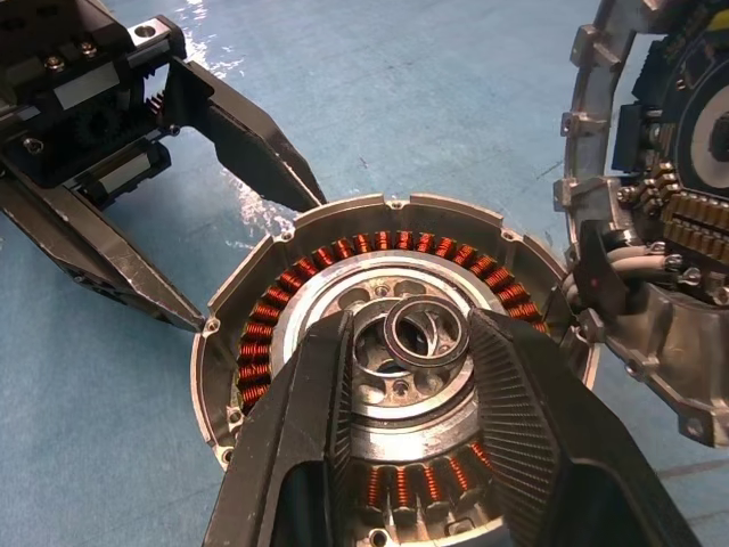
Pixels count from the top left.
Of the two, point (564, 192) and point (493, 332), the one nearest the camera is point (493, 332).
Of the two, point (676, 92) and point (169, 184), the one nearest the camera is point (676, 92).
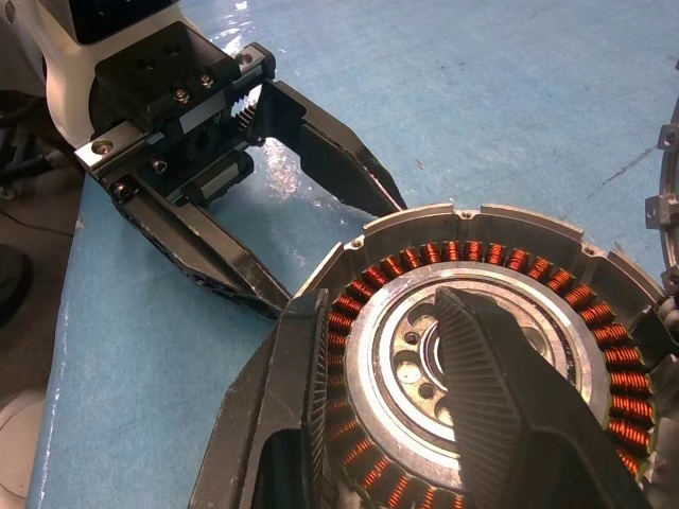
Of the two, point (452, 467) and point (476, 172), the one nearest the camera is point (452, 467).
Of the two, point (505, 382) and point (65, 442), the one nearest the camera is point (505, 382).
